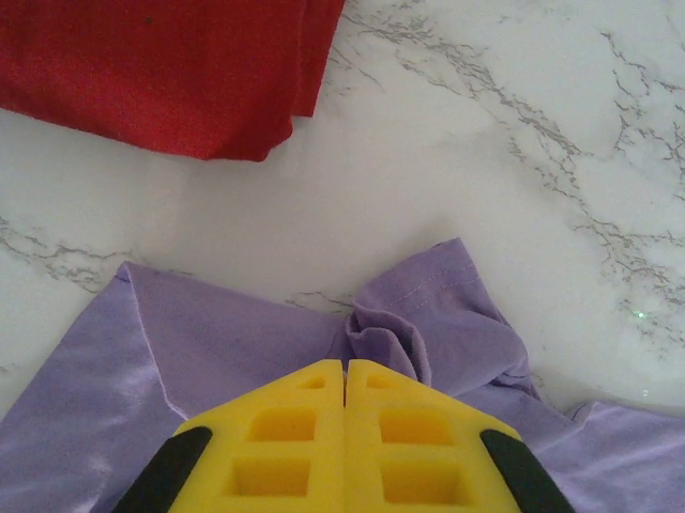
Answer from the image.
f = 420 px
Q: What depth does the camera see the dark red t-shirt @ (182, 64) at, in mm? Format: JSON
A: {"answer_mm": 126}
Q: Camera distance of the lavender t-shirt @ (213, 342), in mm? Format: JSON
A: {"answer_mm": 173}
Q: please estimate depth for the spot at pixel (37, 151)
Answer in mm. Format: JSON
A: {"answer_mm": 157}
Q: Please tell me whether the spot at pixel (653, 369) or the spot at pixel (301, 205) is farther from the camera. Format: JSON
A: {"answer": "spot at pixel (653, 369)"}
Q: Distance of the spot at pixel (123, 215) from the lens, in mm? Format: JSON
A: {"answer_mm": 165}
